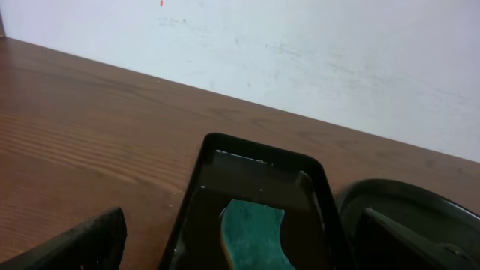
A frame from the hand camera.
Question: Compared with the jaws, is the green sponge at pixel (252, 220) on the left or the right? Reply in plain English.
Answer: In the photo, the green sponge at pixel (252, 220) is found to the right of the gripper.

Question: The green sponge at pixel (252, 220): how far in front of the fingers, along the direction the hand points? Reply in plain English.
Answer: Only counting the approach direction, the green sponge at pixel (252, 220) is forward of the fingertip plane by 5.0 inches.

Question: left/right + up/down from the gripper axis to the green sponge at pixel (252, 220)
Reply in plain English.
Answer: To line the gripper up with the green sponge at pixel (252, 220) in its own frame, it should move 0.4 inches right and 5.0 inches down.

